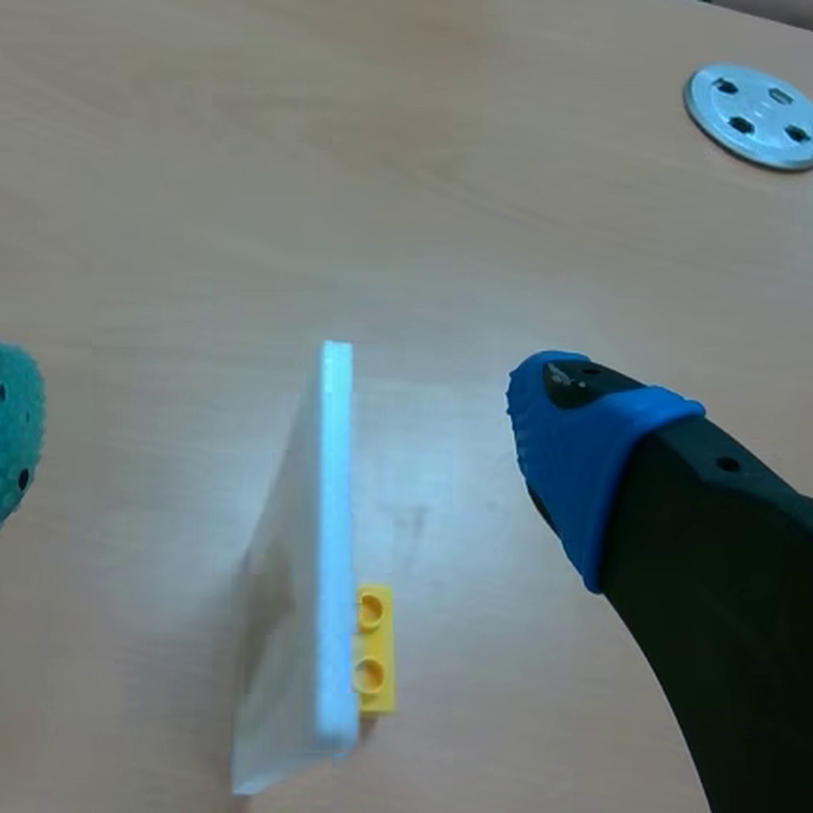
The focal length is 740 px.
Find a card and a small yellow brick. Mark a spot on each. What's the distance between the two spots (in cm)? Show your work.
Card: pixel (305, 588), depth ≈ 11.2 cm
Small yellow brick: pixel (372, 646), depth ≈ 19.8 cm
Gap across the image ≈ 4.5 cm
Depth gap = 19.8 − 11.2 = 8.6 cm
Total distance = √(gap across the image² + depth gap²) = √(4.5² + 8.6²) = 9.7 cm
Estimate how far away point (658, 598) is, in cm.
9.2
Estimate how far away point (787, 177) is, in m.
0.368
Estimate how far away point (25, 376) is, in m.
0.121
